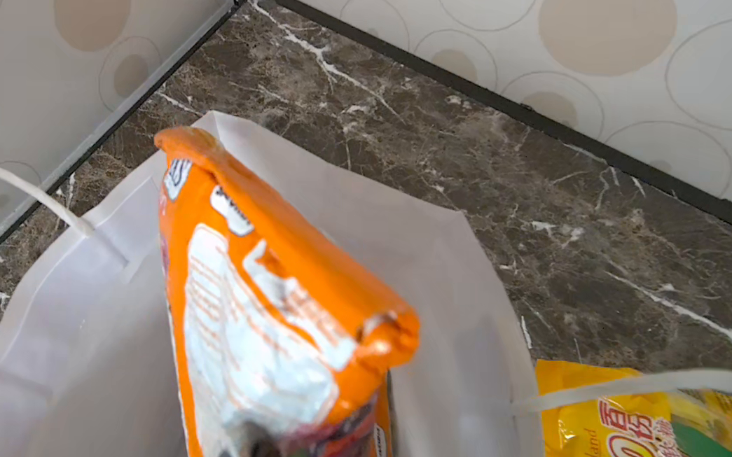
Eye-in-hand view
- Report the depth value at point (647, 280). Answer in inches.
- Roughly 19.2 in.
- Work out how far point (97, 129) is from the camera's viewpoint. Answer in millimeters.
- Estimated at 565 mm.
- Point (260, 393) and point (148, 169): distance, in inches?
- Best guess: 5.3 in.
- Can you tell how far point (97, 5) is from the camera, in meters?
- It's roughly 0.478 m from the lens.
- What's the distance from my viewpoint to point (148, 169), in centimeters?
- Point (148, 169) sits about 18.6 cm away.
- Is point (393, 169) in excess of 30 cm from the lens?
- yes
